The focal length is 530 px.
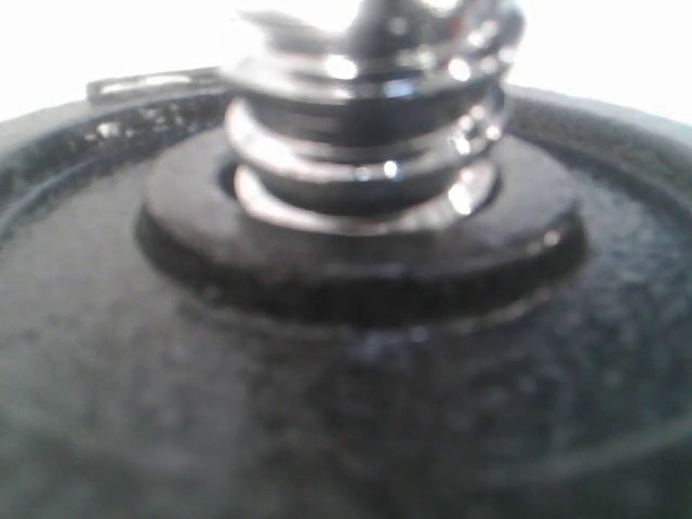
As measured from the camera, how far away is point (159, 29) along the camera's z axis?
24.1cm

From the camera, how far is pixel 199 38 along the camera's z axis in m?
0.245

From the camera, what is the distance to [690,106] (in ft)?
1.008

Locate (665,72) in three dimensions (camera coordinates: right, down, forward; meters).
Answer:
(0.182, -0.092, 0.305)

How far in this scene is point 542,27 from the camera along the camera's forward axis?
0.290 metres

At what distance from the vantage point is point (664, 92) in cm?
30.4

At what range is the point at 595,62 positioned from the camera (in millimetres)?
295

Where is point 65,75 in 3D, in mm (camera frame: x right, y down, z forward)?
(-120, -69, 232)

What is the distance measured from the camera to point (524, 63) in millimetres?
286

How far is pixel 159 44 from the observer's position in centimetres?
24.1

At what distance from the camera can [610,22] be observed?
0.982 feet

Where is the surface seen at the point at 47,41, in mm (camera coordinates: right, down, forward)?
(-128, -83, 231)
